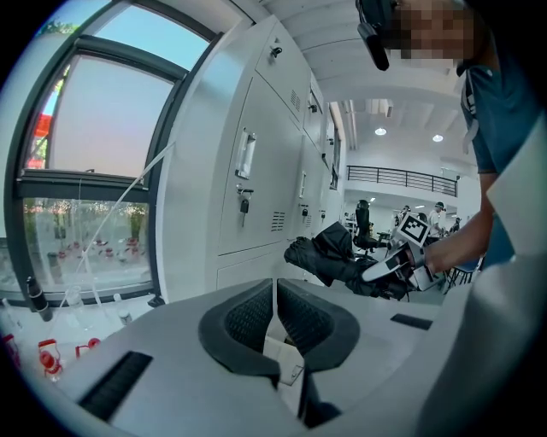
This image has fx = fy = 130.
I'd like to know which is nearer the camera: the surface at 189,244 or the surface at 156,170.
the surface at 189,244
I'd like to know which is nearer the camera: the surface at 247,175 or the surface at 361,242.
the surface at 247,175
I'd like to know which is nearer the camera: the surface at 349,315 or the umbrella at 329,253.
the surface at 349,315
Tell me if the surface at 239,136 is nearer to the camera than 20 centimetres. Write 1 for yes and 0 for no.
0
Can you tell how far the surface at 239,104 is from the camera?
Its depth is about 23.9 centimetres.
